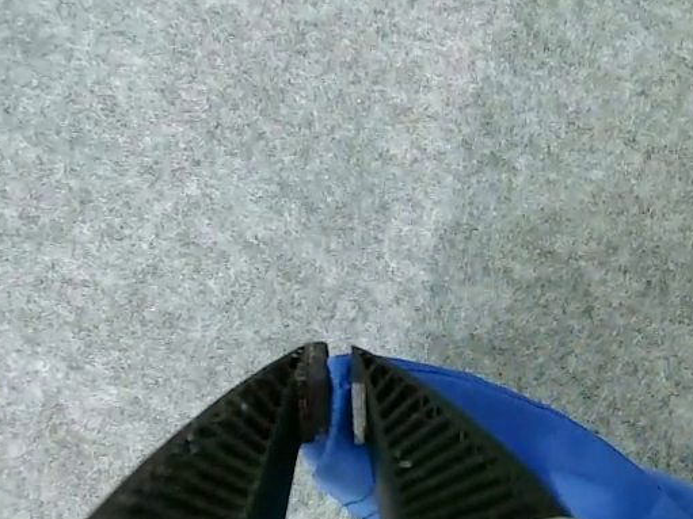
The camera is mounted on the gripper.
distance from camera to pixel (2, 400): 25.8 centimetres
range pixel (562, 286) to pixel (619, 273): 2.2 centimetres
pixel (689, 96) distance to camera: 23.3 centimetres
